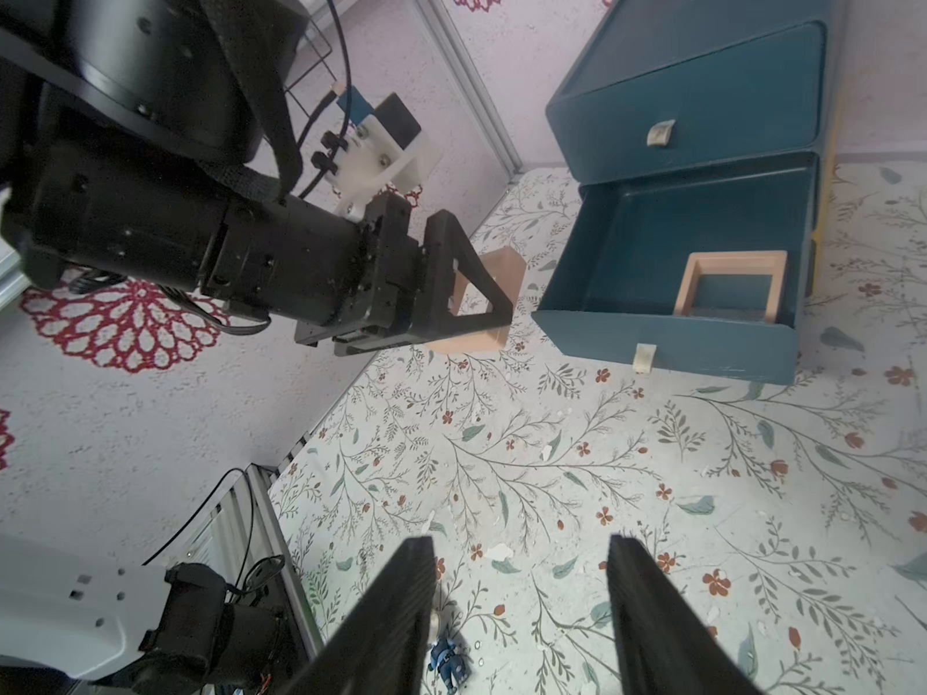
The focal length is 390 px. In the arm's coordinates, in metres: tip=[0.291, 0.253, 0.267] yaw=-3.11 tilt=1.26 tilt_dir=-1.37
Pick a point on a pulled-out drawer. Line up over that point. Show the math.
Pulled-out drawer: pixel (660, 341)
Where the gripper would land: (697, 670)
Gap right in the picture ≈ 0.041 m, ignoring height (the point only appears left of the landing spot because of the viewpoint)
Gap up in the picture ≈ 0.165 m
Picture right, in the arm's axes = (cos(yaw), sin(yaw)) = (cos(-3.11), sin(-3.11)) = (-1.000, -0.032)
Picture up, in the arm's axes = (-sin(yaw), cos(yaw)) = (0.032, -1.000)
Move = gap right · picture right + gap up · picture up = 0.041 · (-1.000, -0.032) + 0.165 · (0.032, -1.000) = (-0.036, -0.166) m
Goal = tip + move = (0.291, 0.253) + (-0.036, -0.166) = (0.255, 0.087) m
Length of the move = √((-0.036)² + (-0.166)²) = 0.170 m
Lined up before the move (within 0.02 m)? 0.170 ≥ 0.02, so no
